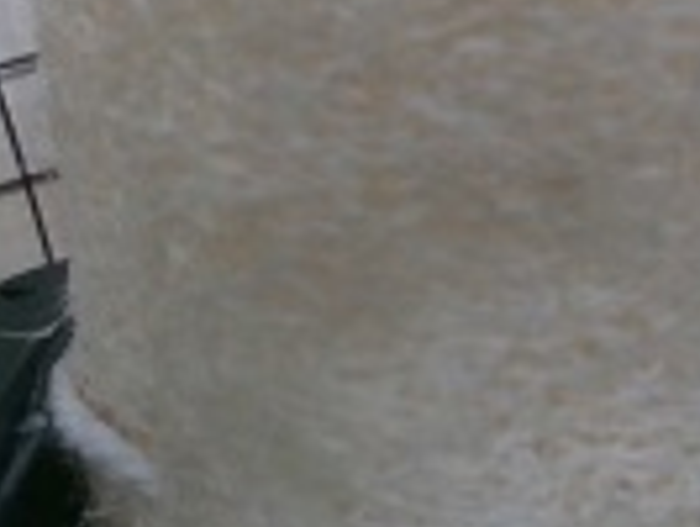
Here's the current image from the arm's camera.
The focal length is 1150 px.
The nearer to the camera, of pixel (x=34, y=97) and the sponge near (x=492, y=187), is the sponge near (x=492, y=187).
The sponge near (x=492, y=187) lies at a distance from pixel (x=697, y=418) of about 1.4 cm.
By my estimate, pixel (x=286, y=413) is 5.3 cm from the camera.
